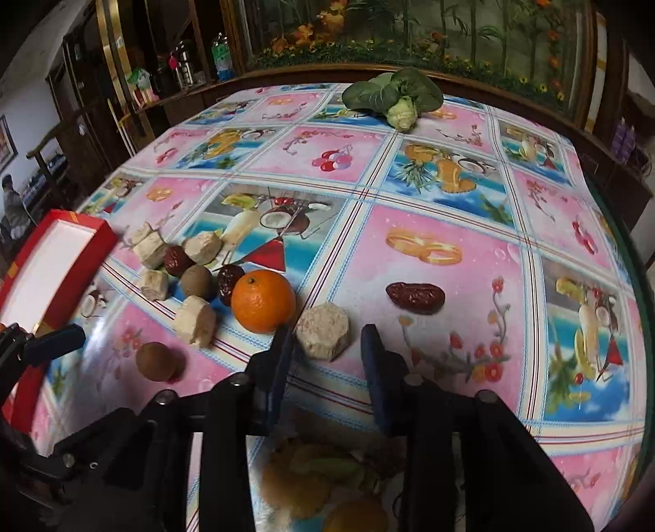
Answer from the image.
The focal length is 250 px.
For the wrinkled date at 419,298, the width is 1.6 cm.
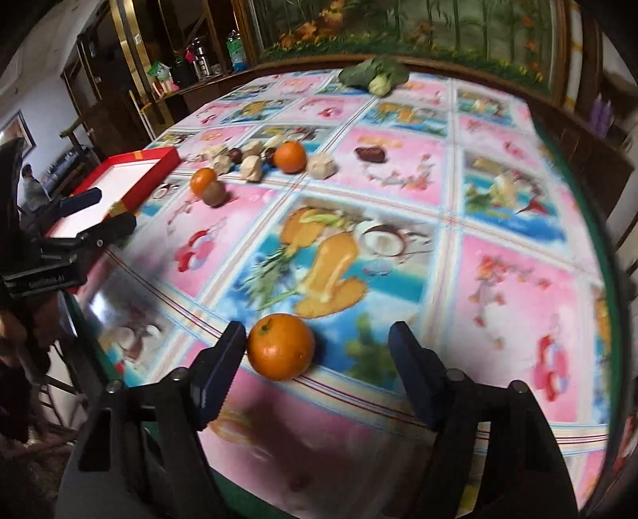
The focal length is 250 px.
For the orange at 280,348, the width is 3.2 cm.
